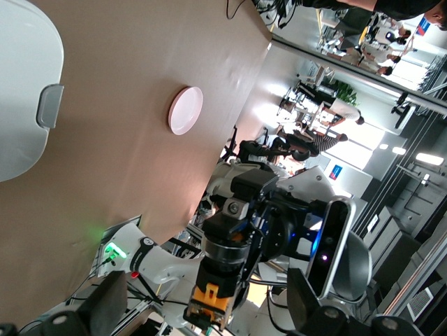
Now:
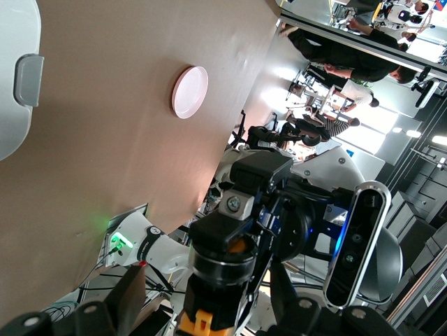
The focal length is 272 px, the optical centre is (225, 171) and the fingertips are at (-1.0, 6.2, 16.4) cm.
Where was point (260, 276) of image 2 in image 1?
[251, 269]
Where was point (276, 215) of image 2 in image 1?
[265, 219]
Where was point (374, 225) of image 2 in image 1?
[342, 230]
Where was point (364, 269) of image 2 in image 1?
[335, 267]
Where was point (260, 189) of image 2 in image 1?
[253, 197]
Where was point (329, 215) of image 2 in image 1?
[308, 223]
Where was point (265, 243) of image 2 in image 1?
[256, 242]
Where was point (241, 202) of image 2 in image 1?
[239, 206]
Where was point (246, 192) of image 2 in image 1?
[242, 199]
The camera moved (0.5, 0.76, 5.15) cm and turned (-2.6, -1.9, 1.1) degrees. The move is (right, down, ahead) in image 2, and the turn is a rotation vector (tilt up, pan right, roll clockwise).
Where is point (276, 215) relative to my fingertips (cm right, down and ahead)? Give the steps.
In image 1: (265, 219)
Lens distortion: small
Corrected for the turn = (265, 219) rotated by (2.6, 1.9, -1.1) degrees = (275, 206)
Disparity in y = 206 − 215 = -9 px, too small to triangulate
Depth ≈ 21.4 cm
Right of the camera = (x − centre x) × depth / focal length = (276 − 225) × 21.4 / 272 = 4.0 cm
Down from the camera = (y − centre y) × depth / focal length = (215 − 171) × 21.4 / 272 = 3.5 cm
Offset = (right, down, depth) − fingertips = (4.0, 3.5, 21.4) − (-1.0, 6.2, 16.4) = (5.0, -2.7, 5.0) cm
Between the fingers? no
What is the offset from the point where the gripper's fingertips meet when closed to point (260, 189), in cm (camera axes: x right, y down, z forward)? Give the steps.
In image 1: (253, 197)
Lens distortion: small
Corrected for the turn = (253, 197) rotated by (2.6, 1.9, -1.1) degrees = (262, 184)
Disparity in y = 184 − 189 = -5 px, too small to triangulate
Depth ≈ 19.9 cm
Right of the camera = (x − centre x) × depth / focal length = (260 − 225) × 19.9 / 272 = 2.6 cm
Down from the camera = (y − centre y) × depth / focal length = (189 − 171) × 19.9 / 272 = 1.3 cm
Offset = (right, down, depth) − fingertips = (2.6, 1.3, 19.9) − (-1.0, 6.2, 16.4) = (3.6, -4.9, 3.5) cm
Between the fingers? no
